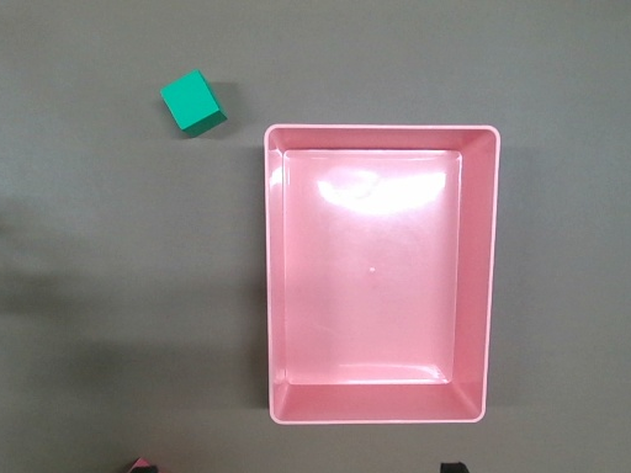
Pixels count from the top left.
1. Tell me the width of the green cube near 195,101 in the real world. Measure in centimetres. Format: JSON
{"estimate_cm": 5.2}
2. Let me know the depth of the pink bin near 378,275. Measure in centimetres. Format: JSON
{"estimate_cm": 60.4}
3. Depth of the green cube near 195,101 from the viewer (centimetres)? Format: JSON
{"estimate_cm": 52.0}
